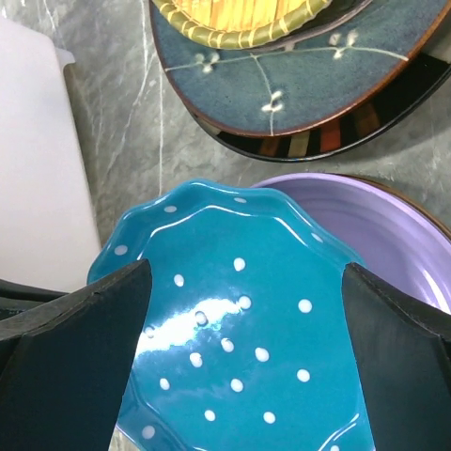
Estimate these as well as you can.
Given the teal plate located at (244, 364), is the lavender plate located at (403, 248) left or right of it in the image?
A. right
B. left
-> A. right
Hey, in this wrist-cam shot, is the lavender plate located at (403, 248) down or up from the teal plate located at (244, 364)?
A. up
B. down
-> A. up
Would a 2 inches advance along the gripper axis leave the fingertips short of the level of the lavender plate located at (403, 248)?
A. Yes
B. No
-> B. No
